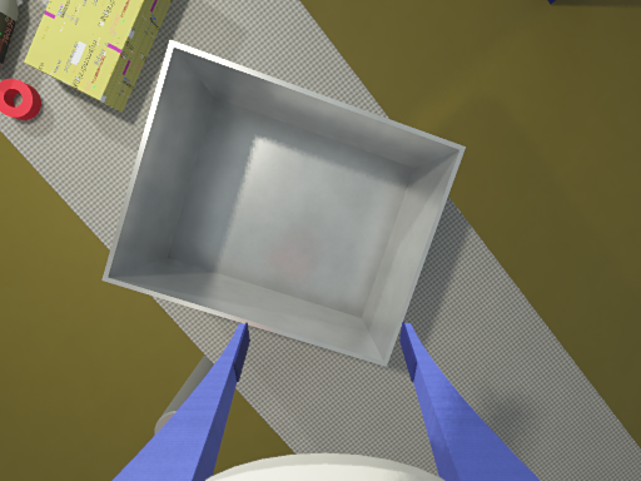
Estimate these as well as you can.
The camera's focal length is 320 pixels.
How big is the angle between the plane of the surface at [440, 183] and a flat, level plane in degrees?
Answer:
90
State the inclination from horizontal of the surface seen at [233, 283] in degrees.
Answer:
88
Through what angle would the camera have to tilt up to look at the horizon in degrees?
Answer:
84
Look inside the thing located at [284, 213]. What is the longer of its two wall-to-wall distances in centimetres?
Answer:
39.6
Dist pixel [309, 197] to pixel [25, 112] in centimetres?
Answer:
52.4
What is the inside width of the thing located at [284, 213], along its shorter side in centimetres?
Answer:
31.2
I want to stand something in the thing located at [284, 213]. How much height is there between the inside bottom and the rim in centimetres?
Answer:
18.5
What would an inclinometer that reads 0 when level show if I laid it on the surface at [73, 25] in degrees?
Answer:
0
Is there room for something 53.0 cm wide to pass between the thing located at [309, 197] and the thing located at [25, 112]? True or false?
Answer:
false
